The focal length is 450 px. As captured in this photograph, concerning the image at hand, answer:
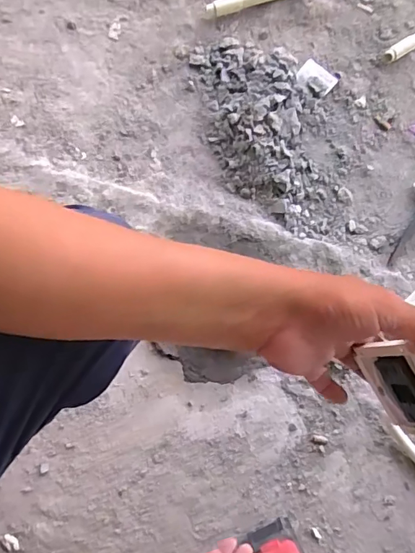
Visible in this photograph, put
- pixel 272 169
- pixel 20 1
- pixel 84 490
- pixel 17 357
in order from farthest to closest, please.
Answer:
pixel 20 1 → pixel 272 169 → pixel 84 490 → pixel 17 357

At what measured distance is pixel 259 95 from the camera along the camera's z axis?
75.1cm

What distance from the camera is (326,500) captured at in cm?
66.5

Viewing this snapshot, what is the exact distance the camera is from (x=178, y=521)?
653mm

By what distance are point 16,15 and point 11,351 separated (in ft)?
2.480

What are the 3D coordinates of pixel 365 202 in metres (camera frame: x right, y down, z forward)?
(0.266, -0.124, 0.766)

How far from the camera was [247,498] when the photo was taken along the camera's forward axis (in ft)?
2.165

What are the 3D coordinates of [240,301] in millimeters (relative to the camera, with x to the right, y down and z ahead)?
(21, 16, 284)

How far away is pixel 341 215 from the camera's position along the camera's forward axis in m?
0.760

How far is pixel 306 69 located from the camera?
786 mm

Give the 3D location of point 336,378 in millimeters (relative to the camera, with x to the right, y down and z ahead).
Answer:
(199, 158, 701)

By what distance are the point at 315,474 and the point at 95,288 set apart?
54.0cm

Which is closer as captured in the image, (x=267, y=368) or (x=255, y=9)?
(x=267, y=368)

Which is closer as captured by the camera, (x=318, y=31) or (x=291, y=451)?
(x=291, y=451)

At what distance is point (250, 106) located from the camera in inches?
29.45

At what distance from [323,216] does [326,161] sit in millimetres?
96

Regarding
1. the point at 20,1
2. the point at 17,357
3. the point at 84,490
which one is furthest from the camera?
the point at 20,1

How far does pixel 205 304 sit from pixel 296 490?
0.503m

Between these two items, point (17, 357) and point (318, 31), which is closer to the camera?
point (17, 357)

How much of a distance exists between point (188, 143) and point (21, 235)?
22.36 inches

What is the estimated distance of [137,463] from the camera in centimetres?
66.5

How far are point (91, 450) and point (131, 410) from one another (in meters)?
0.080

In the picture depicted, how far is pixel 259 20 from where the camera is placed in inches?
31.61
